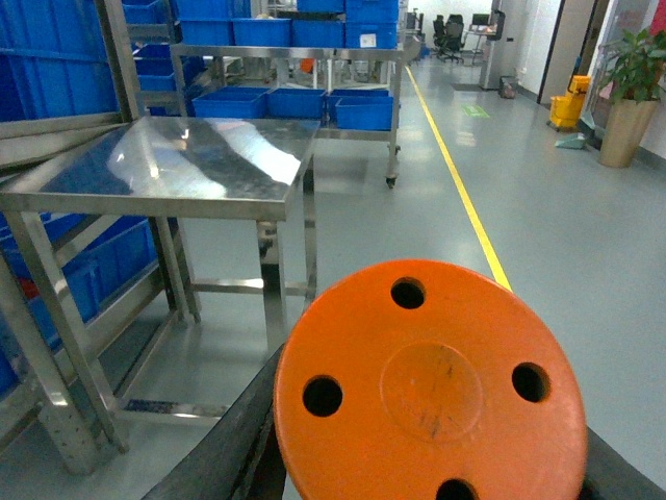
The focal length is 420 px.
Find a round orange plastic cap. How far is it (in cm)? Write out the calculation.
Position in the image: (424, 385)
Endpoints: (277, 380), (574, 380)
Apparent span = 574 - 277 = 297 px
Actual span ≈ 4.6 cm
Distance from the camera = focal length · actual span / apparent span = 420 · 4.6 / 297 = 6.5 cm
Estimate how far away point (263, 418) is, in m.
0.069
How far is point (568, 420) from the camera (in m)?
0.063
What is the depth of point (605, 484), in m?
0.062
